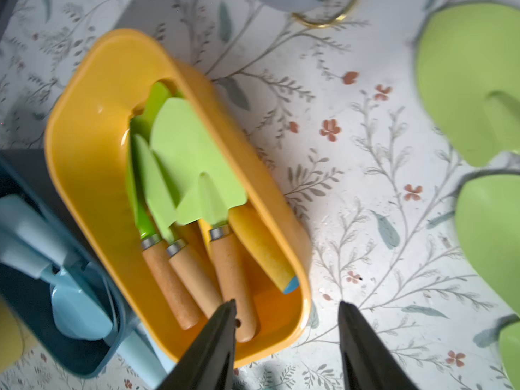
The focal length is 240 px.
Please find the distance between the green shovels located at (492, 79) and the gripper's fingertips. 18.7 cm
